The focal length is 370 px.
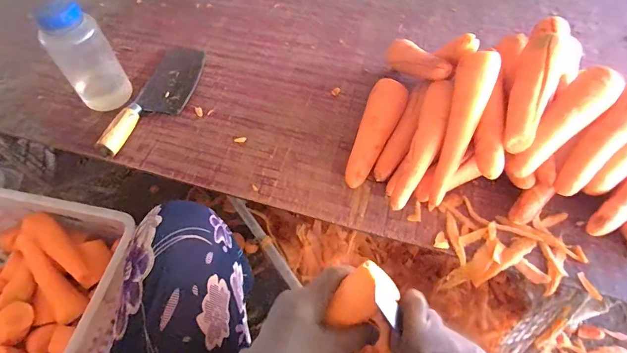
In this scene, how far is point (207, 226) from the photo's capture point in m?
0.43

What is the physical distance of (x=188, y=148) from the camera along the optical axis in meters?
0.59

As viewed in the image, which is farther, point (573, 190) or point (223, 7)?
point (223, 7)

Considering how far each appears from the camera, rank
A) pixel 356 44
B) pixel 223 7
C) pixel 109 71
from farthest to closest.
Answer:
pixel 223 7, pixel 356 44, pixel 109 71

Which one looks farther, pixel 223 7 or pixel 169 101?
pixel 223 7

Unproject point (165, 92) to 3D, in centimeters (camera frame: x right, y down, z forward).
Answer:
(-25.3, -14.3, 63.3)

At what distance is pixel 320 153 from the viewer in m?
0.57

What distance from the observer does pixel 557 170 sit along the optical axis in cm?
48.3

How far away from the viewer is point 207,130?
23.91 inches

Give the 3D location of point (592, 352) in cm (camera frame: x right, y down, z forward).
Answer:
(54.0, 34.1, 71.6)

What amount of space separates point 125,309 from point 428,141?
408 mm

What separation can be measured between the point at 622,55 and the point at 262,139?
0.66 meters

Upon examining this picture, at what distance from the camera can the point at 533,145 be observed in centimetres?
46.7

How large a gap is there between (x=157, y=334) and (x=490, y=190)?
1.518 ft

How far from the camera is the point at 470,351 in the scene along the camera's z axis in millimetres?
303

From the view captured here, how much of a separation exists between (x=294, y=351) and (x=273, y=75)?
0.48 meters

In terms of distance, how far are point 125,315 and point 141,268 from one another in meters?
0.05

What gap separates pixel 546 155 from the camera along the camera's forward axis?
18.31 inches

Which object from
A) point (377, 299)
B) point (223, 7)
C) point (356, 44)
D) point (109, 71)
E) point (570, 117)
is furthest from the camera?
point (223, 7)

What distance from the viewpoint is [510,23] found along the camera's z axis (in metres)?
0.72

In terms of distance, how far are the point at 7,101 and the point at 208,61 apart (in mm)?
353

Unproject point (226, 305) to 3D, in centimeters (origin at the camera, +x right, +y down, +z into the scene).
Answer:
(-9.8, 14.5, 41.7)

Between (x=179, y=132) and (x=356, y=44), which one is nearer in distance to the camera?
(x=179, y=132)
